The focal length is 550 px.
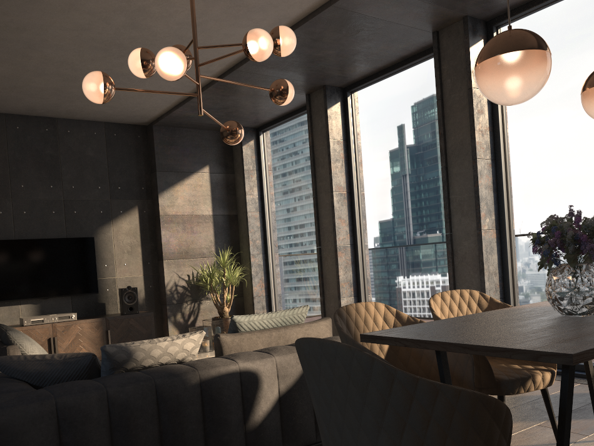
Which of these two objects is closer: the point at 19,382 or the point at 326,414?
the point at 326,414

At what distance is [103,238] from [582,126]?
5.55 metres

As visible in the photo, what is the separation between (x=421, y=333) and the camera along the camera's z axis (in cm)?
185

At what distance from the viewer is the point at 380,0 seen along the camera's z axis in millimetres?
4452

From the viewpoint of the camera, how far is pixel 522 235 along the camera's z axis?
4.72 meters

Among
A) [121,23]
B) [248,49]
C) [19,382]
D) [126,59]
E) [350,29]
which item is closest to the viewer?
[19,382]

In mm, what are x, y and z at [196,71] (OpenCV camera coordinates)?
(-659, -992, 3735)

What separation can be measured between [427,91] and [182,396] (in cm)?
417

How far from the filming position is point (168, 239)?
24.5 feet

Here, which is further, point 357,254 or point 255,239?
point 255,239

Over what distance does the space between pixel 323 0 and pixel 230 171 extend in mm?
3953

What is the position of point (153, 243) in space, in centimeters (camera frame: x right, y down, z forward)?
(-197, 29, 753)

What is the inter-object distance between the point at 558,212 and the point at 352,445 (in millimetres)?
3711

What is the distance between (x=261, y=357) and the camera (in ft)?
8.94

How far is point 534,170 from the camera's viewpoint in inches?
183

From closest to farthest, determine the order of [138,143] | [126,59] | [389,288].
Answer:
[126,59] → [389,288] → [138,143]

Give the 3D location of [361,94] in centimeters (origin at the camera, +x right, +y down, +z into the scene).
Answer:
(72, -143, 634)

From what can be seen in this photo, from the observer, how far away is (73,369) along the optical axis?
8.16ft

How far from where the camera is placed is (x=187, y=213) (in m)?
7.66

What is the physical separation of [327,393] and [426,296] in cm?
433

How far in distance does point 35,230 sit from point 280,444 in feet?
16.9

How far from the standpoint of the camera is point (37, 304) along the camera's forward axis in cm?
660

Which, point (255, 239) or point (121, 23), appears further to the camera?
point (255, 239)
